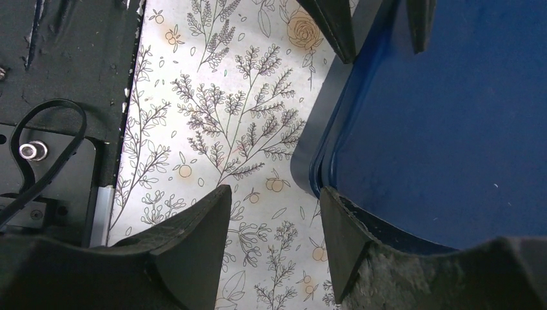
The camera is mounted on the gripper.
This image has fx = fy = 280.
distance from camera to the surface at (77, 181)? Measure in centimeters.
Roughly 18.3 centimeters.

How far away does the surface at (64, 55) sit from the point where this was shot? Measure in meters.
Roughly 0.183 meters from the viewpoint.

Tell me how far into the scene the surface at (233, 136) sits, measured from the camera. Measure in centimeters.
Close to 20.9 centimeters.

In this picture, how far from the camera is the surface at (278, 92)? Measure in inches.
I'd estimate 8.4 inches.

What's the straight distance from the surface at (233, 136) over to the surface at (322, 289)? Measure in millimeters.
Somewhere around 143 millimeters.

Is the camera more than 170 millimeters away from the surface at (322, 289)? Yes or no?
Yes

